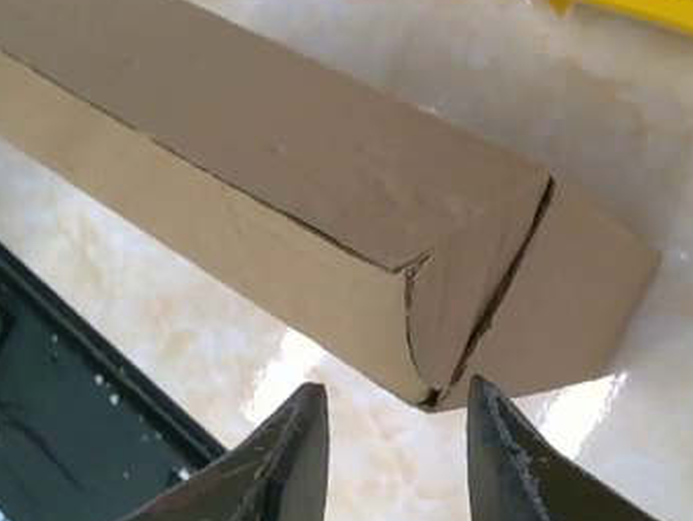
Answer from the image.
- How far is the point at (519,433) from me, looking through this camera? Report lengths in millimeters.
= 113
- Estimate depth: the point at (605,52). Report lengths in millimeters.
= 357
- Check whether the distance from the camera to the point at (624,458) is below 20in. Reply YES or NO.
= YES.
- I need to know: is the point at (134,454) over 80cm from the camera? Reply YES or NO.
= NO.
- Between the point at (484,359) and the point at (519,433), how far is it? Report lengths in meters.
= 0.10
